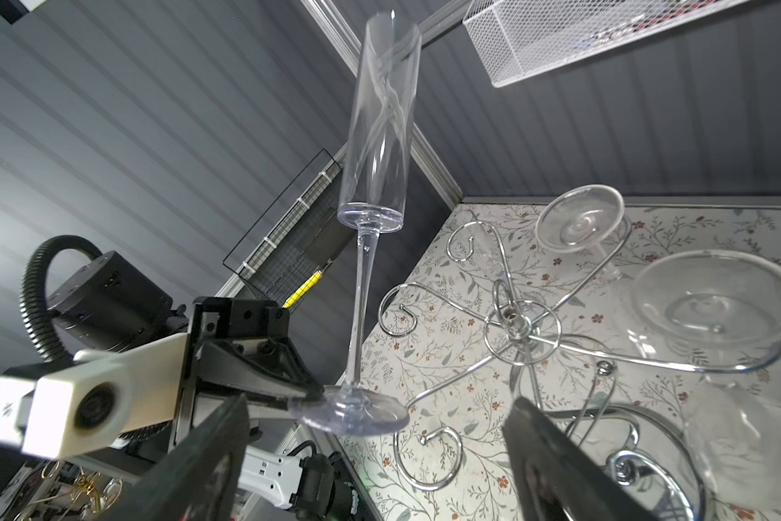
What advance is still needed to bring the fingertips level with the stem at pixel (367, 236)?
approx. 4.6 inches

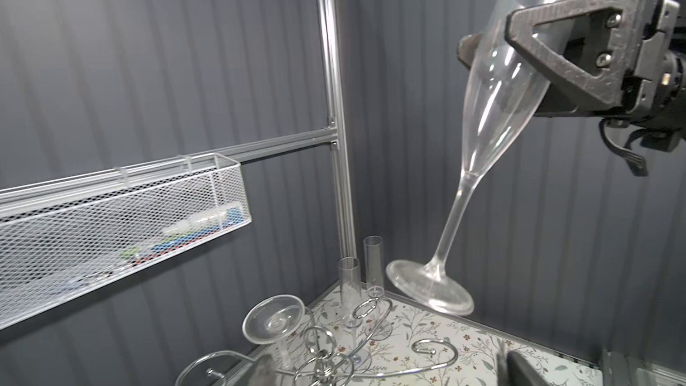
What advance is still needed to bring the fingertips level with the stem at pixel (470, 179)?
approx. 5.5 inches

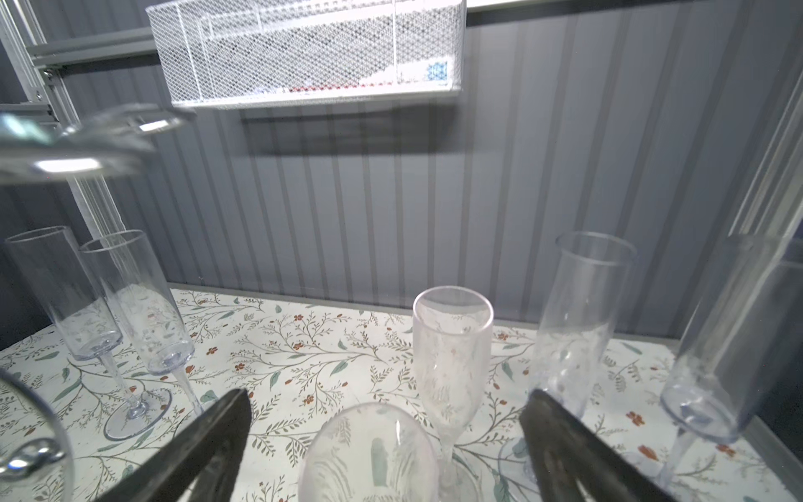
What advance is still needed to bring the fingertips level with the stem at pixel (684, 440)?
approx. 3.0 inches

